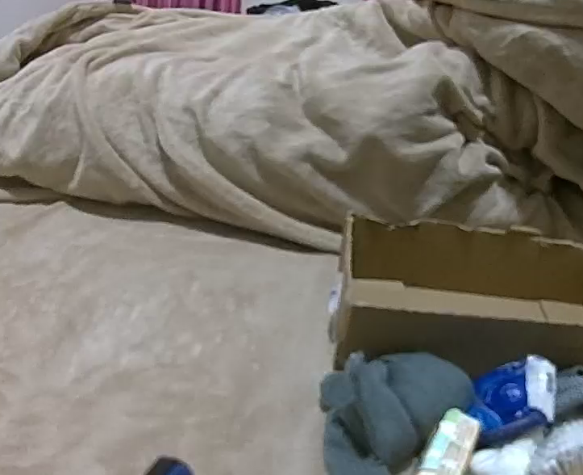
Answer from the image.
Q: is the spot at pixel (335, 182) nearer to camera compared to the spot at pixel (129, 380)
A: no
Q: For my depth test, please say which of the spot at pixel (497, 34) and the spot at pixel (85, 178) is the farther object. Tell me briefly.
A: The spot at pixel (85, 178) is further.
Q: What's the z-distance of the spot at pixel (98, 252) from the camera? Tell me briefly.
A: Approximately 19.8 in.
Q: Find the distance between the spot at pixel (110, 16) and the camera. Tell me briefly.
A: I'd say 31.8 in.
